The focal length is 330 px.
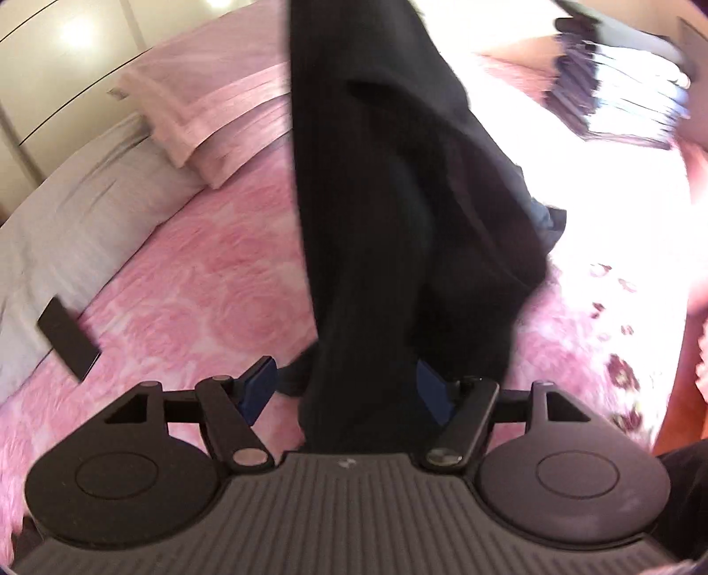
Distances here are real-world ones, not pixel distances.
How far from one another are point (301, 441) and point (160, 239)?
451mm

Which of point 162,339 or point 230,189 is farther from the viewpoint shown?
point 230,189

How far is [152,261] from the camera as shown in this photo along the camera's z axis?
0.504 metres

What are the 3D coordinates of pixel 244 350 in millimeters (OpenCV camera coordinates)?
(-129, 74, 386)

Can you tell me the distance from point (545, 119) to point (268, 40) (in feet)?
2.213

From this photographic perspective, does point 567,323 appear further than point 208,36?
No

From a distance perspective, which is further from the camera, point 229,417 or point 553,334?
point 553,334

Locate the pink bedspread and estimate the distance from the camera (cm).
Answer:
(199, 274), 47.1 cm

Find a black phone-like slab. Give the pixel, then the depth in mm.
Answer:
(68, 345), 394 mm

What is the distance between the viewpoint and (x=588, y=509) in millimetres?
38

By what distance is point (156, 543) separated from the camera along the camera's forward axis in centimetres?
3.4

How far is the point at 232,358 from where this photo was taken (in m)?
0.382

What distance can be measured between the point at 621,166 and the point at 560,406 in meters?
0.710

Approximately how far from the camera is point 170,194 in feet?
1.819

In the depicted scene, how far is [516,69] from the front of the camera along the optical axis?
804 mm

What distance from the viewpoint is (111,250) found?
0.491 metres

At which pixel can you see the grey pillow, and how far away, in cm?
[79, 212], 47.6 cm

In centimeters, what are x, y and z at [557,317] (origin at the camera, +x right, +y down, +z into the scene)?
(25.1, 3.3, 34.5)

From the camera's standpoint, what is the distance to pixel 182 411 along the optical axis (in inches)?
3.46

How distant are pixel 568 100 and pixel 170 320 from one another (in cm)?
94.7
